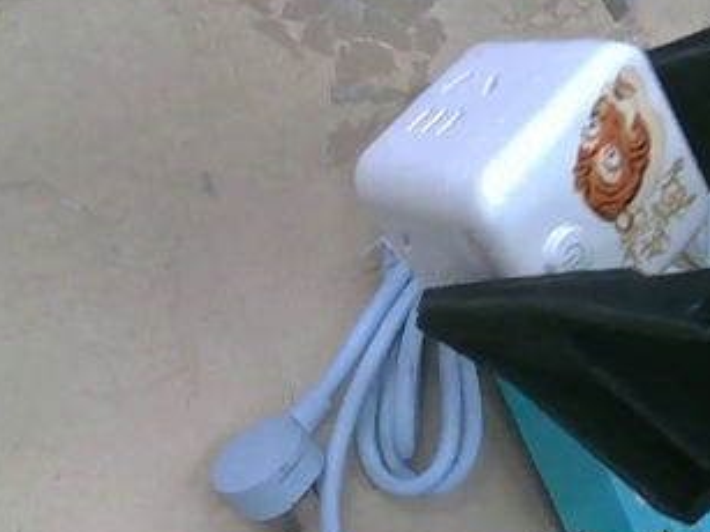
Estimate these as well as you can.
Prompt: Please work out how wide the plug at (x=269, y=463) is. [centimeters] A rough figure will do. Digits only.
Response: 3

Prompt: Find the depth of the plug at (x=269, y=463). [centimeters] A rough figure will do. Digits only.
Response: 34

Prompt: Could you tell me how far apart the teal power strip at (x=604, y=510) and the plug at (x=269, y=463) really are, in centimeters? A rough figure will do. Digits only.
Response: 12

